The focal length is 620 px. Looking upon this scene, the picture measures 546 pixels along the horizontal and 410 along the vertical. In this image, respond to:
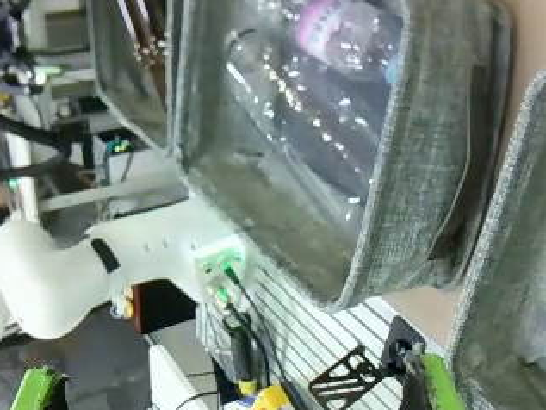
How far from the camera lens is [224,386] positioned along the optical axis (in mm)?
1258

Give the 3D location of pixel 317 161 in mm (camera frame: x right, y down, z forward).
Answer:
(41, -40, 573)

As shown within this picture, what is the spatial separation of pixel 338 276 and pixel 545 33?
0.22 meters

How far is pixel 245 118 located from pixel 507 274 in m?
0.33

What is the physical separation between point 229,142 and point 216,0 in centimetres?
14.1

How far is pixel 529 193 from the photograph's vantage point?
1.066 feet

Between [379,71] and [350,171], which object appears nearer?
[379,71]

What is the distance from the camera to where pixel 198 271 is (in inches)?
40.10

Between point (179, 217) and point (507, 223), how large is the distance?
2.425ft

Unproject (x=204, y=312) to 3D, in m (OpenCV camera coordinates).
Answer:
(-0.131, 0.207, 1.192)

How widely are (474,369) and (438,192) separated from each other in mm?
116

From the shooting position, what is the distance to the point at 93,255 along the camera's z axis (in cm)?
94.8

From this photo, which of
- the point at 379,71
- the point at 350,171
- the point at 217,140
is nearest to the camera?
the point at 379,71

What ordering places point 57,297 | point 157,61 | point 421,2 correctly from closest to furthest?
point 421,2
point 157,61
point 57,297

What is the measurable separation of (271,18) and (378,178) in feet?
0.89

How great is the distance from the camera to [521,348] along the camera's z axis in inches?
15.78

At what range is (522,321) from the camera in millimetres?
395

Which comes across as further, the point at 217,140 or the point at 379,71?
the point at 217,140

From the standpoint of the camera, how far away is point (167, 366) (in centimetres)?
123.2

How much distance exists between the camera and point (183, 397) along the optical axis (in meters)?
1.20

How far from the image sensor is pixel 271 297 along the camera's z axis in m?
0.98

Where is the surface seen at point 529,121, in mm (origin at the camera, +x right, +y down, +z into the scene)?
(124, -41, 286)

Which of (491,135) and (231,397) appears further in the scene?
(231,397)
